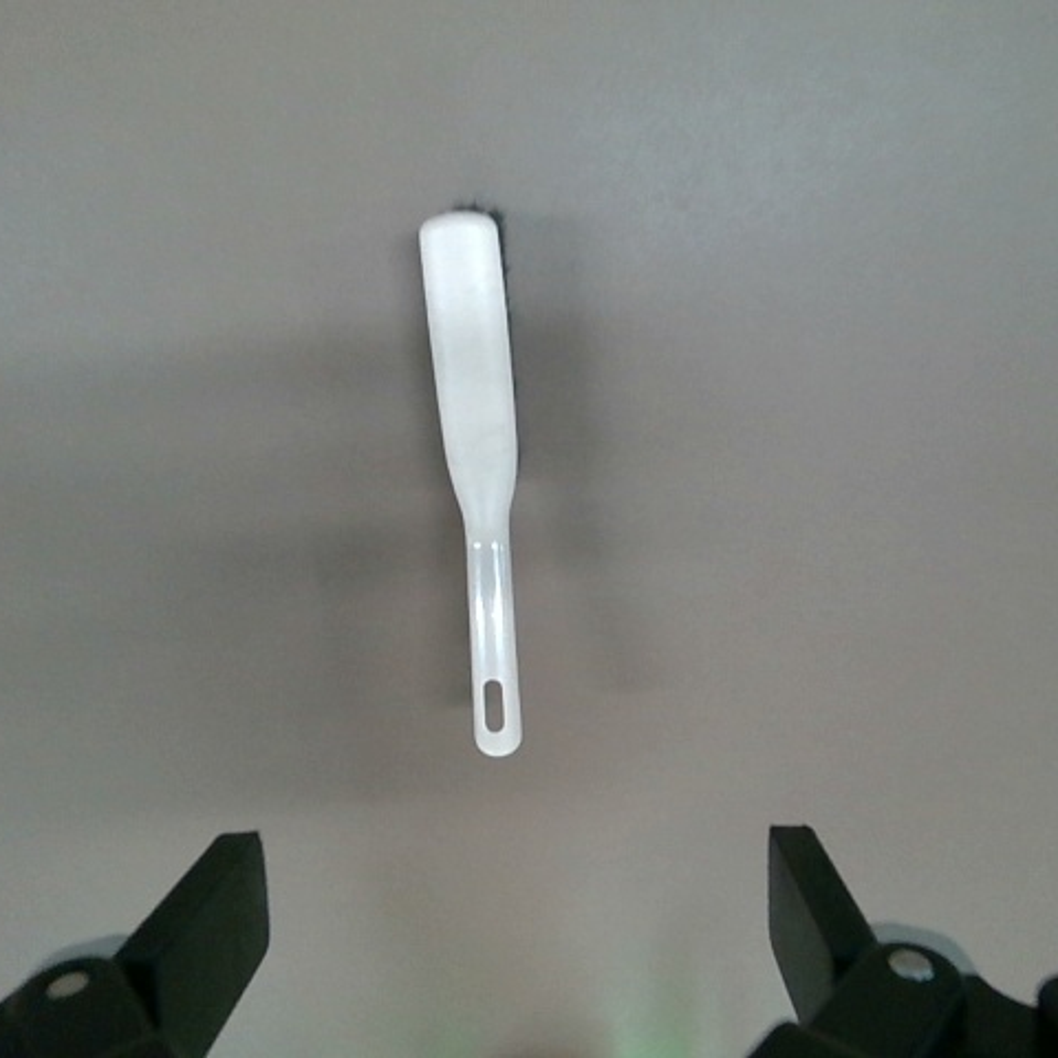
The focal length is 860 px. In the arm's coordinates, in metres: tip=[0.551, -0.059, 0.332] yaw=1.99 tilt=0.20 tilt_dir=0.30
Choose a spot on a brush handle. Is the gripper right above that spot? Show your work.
Brush handle: at (488, 552)
Spot straight below the gripper: (561, 455)
Gap right in the image ≈ -0.038 m
Gap up in the image ≈ -0.040 m
Image right, in the arm's axes = (cos(yaw), sin(yaw)) = (cos(1.99), sin(1.99)) = (-0.407, 0.913)
Image up, in the arm's axes = (-sin(yaw), cos(yaw)) = (-0.913, -0.407)
Move = gap right * image right + gap up * image up = -0.038 * (-0.407, 0.913) + (-0.040) * (-0.913, -0.407) = (0.052, -0.018) m
New position = tip + move = (0.551, -0.059) + (0.052, -0.018) = (0.603, -0.077) m
Distance to move = sqrt(0.052^2 + (-0.018)^2) = 0.055 m
Lined up (within 0.02 m)? 0.055 >= 0.02, so no
